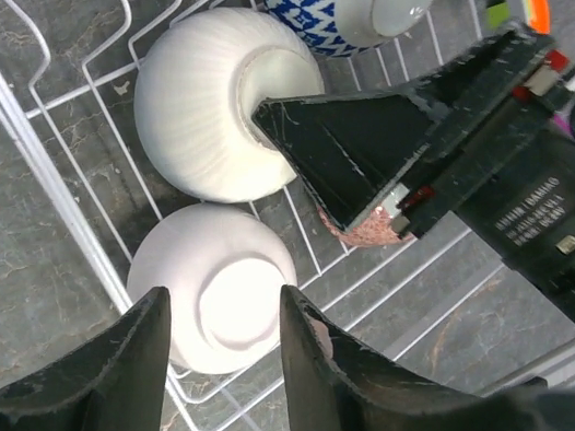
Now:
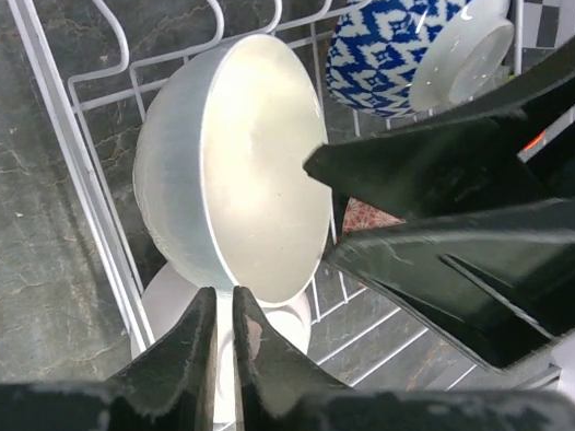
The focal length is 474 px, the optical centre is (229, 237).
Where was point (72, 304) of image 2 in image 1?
[58, 283]
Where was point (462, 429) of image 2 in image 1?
on the gripper
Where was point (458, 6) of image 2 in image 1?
out of view
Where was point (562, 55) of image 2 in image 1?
moved
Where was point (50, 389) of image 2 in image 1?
on the gripper
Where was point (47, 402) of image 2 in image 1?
on the gripper
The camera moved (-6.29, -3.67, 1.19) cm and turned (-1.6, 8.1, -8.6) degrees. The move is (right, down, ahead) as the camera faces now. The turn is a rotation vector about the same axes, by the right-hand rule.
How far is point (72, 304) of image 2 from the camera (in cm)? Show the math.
In image 1: (58, 283)
Lens distortion: small
Corrected for the turn = (58, 283) rotated by (1.6, -8.1, 8.6) degrees = (-26, 239)
Shift in x = -26 - 72 = -98 px
Pixels from centre = -26 - 229 = -255 px
Depth = (focal length * move right - pixels from centre * move ahead) / shift = (474 * (-6.29) - (-255) * 1.19) / (-98) = (-2981.46 - (-303.45)) / (-98) = -2678.01 / (-98) = 27.3 cm
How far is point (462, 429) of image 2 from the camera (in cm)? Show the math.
In image 1: it moves with the camera, so can't triangulate
Estimated depth ≈ 3.2 cm
